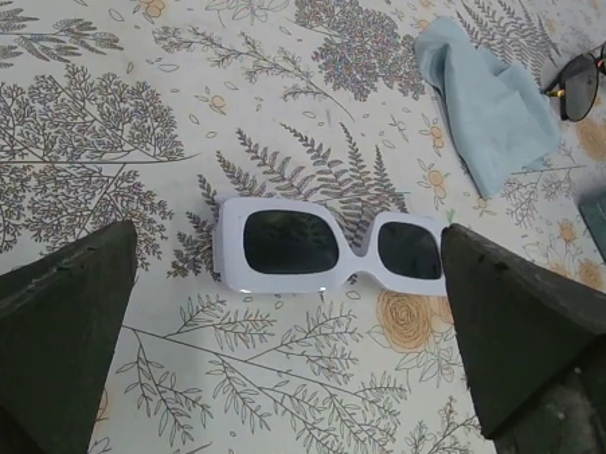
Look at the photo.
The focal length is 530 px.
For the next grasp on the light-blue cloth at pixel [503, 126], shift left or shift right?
right

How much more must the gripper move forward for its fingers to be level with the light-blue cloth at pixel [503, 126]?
0.198 metres

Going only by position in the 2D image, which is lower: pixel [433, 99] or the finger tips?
the finger tips

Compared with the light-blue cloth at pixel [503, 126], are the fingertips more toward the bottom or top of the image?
bottom

